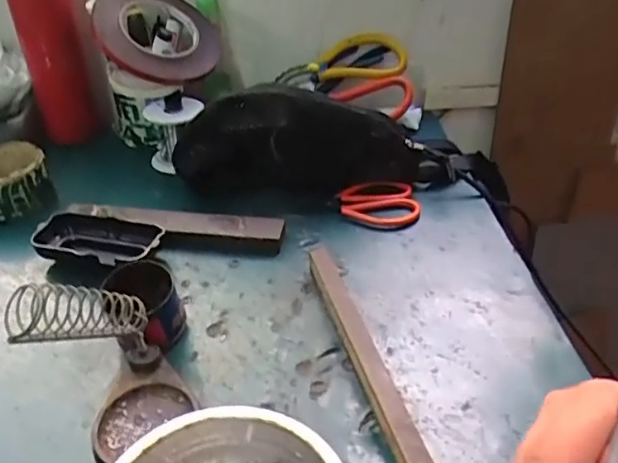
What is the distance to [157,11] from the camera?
0.60 meters

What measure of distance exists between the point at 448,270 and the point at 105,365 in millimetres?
274

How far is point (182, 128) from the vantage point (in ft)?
1.94

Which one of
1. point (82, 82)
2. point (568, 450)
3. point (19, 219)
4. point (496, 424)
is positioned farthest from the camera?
point (82, 82)

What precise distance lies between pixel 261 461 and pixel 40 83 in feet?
1.60

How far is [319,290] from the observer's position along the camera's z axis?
0.46m

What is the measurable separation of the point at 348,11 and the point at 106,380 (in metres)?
0.51

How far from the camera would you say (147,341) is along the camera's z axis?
39.0 centimetres

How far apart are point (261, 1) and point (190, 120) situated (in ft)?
0.65

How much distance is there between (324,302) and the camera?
17.46 inches

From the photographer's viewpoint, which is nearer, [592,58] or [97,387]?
[97,387]

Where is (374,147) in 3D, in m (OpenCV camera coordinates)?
(0.061, -0.079, 0.537)

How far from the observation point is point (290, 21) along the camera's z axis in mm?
711

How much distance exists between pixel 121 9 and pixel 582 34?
18.53 inches

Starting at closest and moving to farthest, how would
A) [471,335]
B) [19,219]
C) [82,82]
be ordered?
[471,335], [19,219], [82,82]

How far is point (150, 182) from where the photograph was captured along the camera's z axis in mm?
607

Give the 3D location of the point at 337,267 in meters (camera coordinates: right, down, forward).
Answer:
(0.024, 0.030, 0.477)

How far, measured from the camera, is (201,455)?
321mm

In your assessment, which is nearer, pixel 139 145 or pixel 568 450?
pixel 568 450

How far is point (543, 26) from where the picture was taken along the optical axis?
559 millimetres

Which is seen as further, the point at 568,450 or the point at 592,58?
the point at 592,58

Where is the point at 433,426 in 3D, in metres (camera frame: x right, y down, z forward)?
(0.078, 0.123, 0.360)

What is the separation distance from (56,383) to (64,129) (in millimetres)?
342
